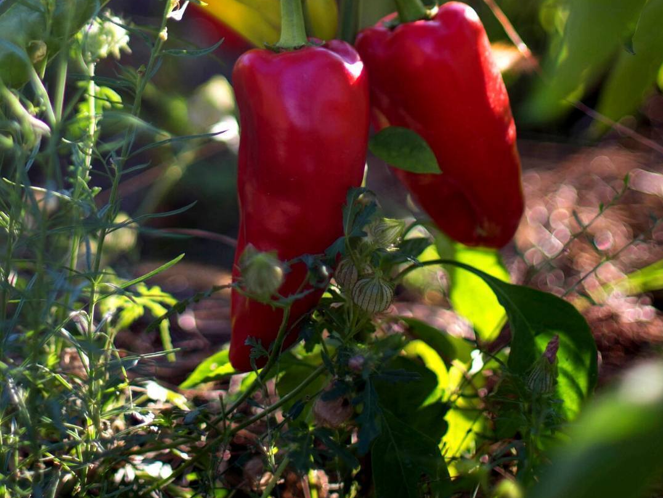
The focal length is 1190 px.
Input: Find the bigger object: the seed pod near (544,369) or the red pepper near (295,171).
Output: the red pepper
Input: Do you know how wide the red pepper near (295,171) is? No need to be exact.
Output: roughly 5 cm
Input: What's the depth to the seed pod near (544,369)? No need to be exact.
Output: roughly 45 cm
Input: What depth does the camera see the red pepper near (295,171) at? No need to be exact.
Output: roughly 50 cm
